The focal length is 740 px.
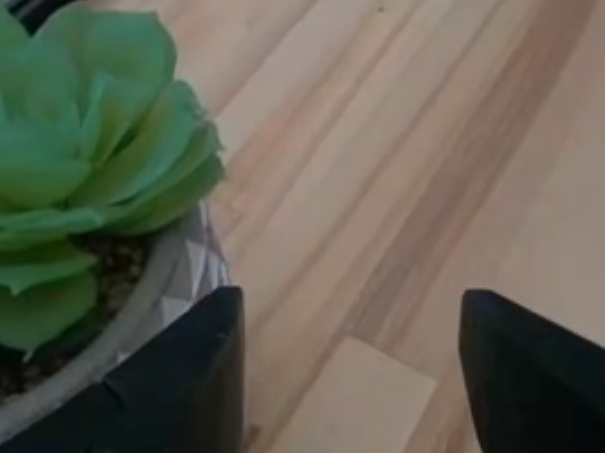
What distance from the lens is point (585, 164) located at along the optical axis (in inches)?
13.63

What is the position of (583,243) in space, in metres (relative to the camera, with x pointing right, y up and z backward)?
(0.122, -0.007, -0.321)

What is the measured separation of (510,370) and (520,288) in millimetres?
231

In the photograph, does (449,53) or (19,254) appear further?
(449,53)

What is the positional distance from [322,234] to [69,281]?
0.18 metres

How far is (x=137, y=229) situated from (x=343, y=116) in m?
0.22

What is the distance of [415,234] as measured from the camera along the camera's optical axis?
0.33 metres

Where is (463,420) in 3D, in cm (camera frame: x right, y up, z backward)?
(6.0, -7.3, -27.9)

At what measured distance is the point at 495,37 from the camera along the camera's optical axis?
1.317ft

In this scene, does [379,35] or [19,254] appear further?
[379,35]

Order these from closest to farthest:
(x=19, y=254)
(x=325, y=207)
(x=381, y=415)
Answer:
(x=19, y=254)
(x=381, y=415)
(x=325, y=207)

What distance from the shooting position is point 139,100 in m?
0.18

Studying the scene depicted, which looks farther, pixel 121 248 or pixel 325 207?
pixel 325 207

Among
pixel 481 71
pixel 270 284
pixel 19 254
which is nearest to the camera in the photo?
pixel 19 254

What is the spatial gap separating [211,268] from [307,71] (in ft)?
0.71

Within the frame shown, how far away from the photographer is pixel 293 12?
42.7 cm

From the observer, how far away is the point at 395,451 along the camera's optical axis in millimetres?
274

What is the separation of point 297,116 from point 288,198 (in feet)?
0.17

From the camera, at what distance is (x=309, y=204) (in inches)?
13.51

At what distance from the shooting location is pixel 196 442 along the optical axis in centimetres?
7.3

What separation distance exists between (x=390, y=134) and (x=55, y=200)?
225 mm

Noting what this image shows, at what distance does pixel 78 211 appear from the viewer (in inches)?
6.02

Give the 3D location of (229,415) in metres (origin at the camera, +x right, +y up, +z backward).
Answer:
(-0.009, -0.023, -0.090)
